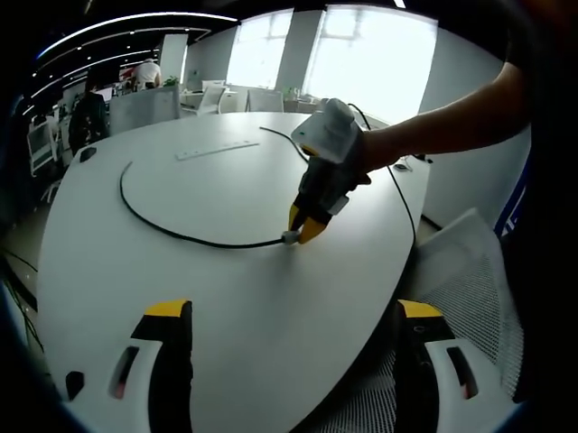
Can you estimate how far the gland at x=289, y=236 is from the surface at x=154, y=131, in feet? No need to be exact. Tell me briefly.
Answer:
Approximately 3ft.
